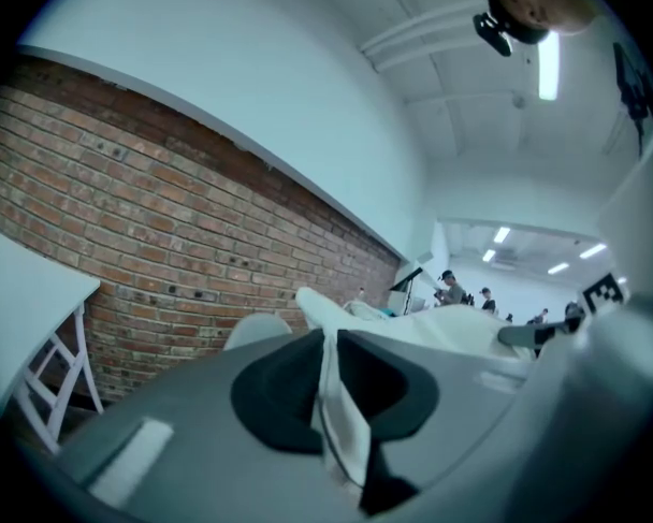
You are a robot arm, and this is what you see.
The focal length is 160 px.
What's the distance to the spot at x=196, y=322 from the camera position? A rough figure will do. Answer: 58 centimeters
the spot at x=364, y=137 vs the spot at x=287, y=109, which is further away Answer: the spot at x=364, y=137
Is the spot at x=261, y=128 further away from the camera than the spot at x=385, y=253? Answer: nope
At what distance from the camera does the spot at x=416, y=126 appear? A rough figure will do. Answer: 157 centimeters
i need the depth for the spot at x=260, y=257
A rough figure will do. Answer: 75 centimeters
